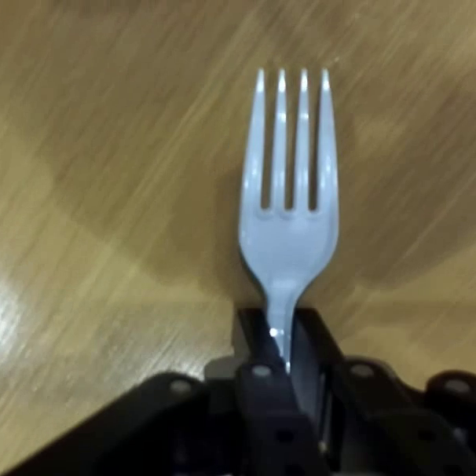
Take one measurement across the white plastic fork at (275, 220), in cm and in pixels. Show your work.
Physical size ≈ 2.7 cm
Opposite edges: (239, 220), (338, 220)
Apparent size = 338 - 239 = 99 px
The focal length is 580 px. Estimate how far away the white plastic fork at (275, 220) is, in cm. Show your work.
Distance from the camera = focal length * physical size / apparent size = 580 * 2.7 / 99 = 15.8 cm
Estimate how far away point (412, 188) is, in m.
0.17
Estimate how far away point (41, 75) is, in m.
0.16
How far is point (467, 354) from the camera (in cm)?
18.3
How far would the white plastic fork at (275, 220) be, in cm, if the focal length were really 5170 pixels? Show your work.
Distance from the camera = focal length * physical size / apparent size = 5170 * 2.7 / 99 = 141.0 cm
